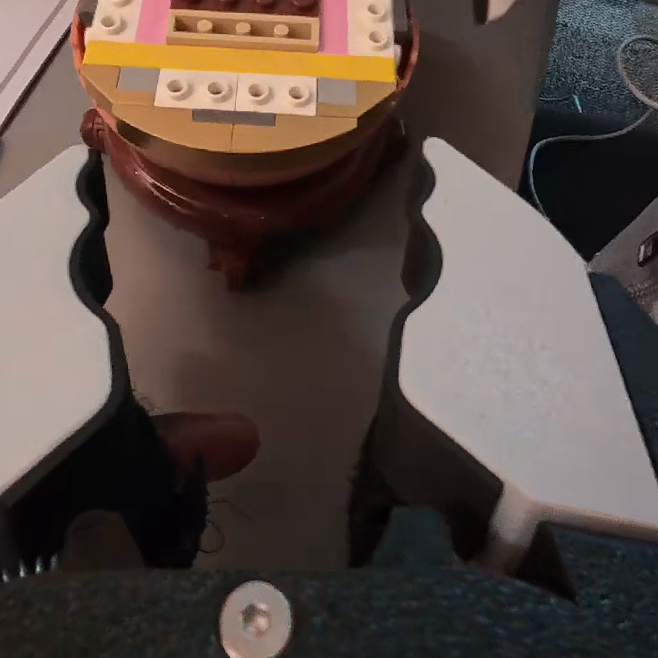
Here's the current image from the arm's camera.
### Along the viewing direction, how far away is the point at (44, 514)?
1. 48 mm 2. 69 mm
2

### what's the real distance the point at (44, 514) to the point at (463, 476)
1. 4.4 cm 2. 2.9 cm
1

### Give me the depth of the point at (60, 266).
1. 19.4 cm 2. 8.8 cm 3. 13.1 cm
2

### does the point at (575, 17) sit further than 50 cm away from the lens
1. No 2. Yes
2

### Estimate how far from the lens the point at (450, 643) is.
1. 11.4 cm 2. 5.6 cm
2

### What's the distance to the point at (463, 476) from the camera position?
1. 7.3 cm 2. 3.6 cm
1

